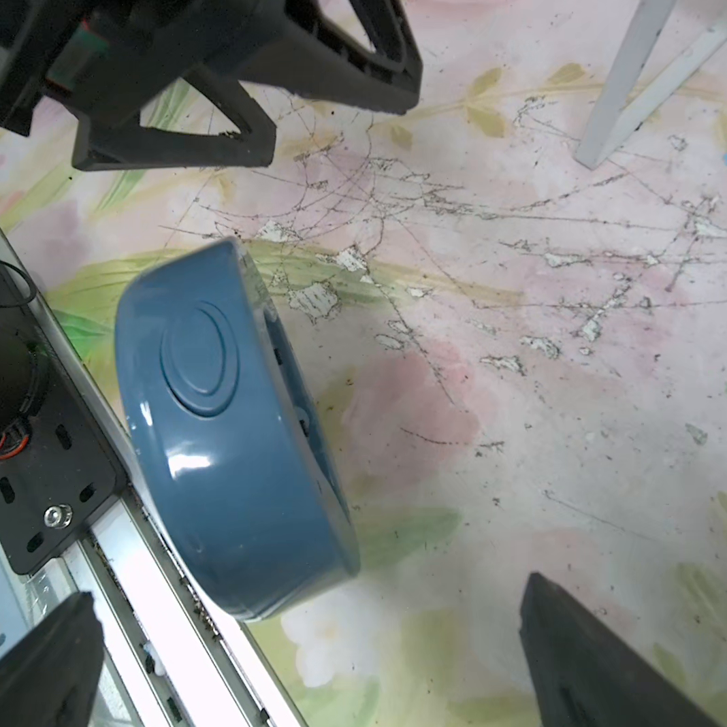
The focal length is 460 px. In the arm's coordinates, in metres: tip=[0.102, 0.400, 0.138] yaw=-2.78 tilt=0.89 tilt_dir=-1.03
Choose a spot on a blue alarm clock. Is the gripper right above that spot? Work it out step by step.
Blue alarm clock: at (227, 433)
Spot straight below the gripper: (367, 587)
Gap right in the picture ≈ -0.020 m
Gap up in the picture ≈ 0.037 m
Picture right, in the arm's axes = (cos(yaw), sin(yaw)) = (cos(-2.78), sin(-2.78)) = (-0.935, -0.354)
Picture up, in the arm's axes = (-sin(yaw), cos(yaw)) = (0.354, -0.935)
Move = gap right × picture right + gap up × picture up = -0.020 × (-0.935, -0.354) + 0.037 × (0.354, -0.935) = (0.032, -0.028) m
Target = tip + move = (0.102, 0.400) + (0.032, -0.028) = (0.134, 0.372) m
Distance to move = √(0.032² + (-0.028)²) = 0.043 m
Lined up (within 0.02 m)? 0.043 ≥ 0.02, so no
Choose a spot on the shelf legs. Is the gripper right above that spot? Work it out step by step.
Shelf legs: at (629, 59)
Spot straight below the gripper: (367, 587)
Gap right in the picture ≈ 0.123 m
Gap up in the picture ≈ 0.189 m
Picture right, in the arm's axes = (cos(yaw), sin(yaw)) = (cos(-2.78), sin(-2.78)) = (-0.935, -0.354)
Picture up, in the arm's axes = (-sin(yaw), cos(yaw)) = (0.354, -0.935)
Move = gap right × picture right + gap up × picture up = 0.123 × (-0.935, -0.354) + 0.189 × (0.354, -0.935) = (-0.048, -0.220) m
Target = tip + move = (0.102, 0.400) + (-0.048, -0.220) = (0.054, 0.180) m
Distance to move = √((-0.048)² + (-0.220)²) = 0.225 m
Lined up (within 0.02 m)? 0.225 ≥ 0.02, so no
